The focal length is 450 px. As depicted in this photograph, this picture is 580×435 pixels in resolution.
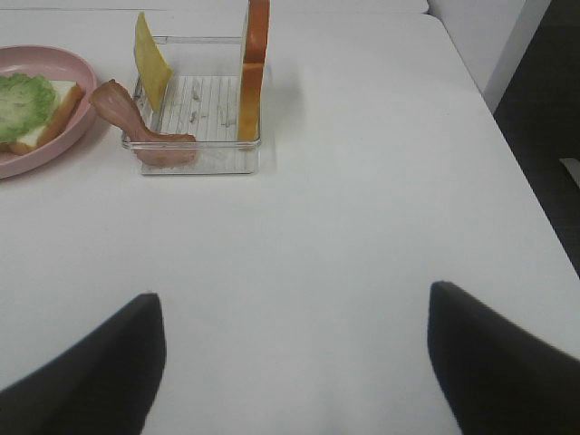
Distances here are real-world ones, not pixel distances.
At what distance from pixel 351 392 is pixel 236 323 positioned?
102mm

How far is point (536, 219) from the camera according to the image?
0.443 metres

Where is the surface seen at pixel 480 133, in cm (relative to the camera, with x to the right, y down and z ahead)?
(21.9, -7.7, 52.2)

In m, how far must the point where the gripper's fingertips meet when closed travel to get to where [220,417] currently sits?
0.237

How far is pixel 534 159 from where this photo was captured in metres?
1.545

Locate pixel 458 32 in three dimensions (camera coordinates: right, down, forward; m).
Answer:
(0.231, -0.231, 0.626)

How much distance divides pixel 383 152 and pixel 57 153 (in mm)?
340

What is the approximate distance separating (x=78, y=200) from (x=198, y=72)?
0.229m

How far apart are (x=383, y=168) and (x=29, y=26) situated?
20.56 inches

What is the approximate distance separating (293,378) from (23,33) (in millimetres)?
583

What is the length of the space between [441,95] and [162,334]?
1.724 ft

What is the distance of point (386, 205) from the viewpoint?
17.66 inches

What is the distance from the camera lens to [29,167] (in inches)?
17.63

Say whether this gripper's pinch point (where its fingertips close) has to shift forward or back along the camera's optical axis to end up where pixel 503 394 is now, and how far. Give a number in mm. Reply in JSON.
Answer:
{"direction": "back", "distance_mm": 36}

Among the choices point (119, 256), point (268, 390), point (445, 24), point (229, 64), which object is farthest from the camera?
point (445, 24)

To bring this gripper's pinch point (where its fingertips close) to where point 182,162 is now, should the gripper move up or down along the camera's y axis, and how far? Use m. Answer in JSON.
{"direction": "up", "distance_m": 0.069}

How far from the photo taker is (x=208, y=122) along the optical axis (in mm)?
520

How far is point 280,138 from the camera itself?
50.8 cm

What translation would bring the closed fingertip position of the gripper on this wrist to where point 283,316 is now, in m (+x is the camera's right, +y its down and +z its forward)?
(-0.005, 0.063, 0.247)

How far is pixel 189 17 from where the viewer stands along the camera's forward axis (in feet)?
2.159

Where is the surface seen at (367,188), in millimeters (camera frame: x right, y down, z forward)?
(79, -12, 462)

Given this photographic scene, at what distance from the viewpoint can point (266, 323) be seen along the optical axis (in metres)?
0.364

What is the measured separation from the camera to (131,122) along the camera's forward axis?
17.11 inches

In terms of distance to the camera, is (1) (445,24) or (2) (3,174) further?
(1) (445,24)

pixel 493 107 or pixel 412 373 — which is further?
pixel 493 107

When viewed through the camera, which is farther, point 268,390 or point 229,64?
point 229,64

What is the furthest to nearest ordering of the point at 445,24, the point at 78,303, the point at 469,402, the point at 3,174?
the point at 445,24 → the point at 3,174 → the point at 78,303 → the point at 469,402
